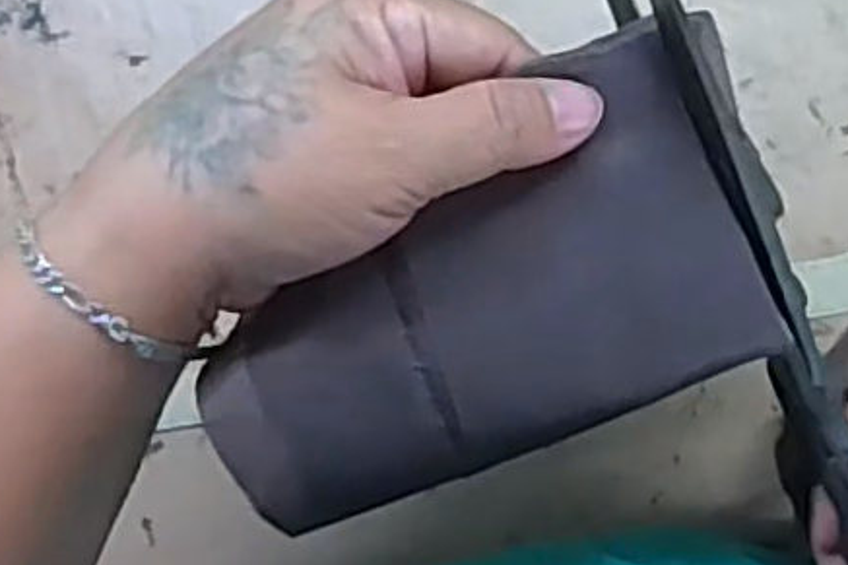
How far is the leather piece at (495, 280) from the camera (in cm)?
27.0
